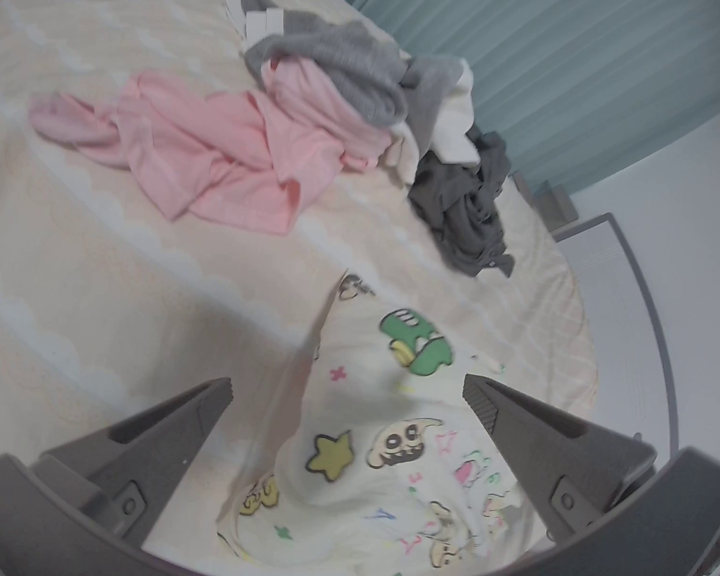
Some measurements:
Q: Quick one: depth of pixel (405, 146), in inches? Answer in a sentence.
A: That's 9.3 inches.
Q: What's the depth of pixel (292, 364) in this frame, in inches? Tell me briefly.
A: Roughly 6.1 inches.
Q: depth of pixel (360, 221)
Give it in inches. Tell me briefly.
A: Close to 9.1 inches.
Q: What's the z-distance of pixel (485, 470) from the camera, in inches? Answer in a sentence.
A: That's 7.0 inches.
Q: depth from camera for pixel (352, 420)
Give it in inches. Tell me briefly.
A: Roughly 4.3 inches from the viewpoint.
